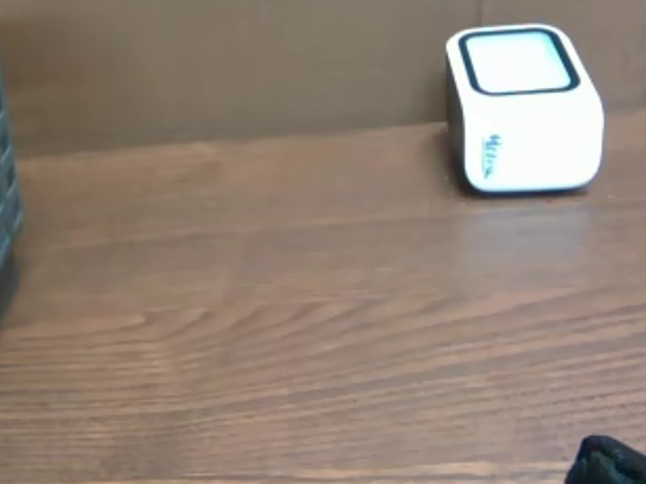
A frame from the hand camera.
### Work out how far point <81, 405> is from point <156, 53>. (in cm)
35.4

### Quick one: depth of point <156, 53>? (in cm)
58.7

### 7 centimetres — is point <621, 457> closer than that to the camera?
No.

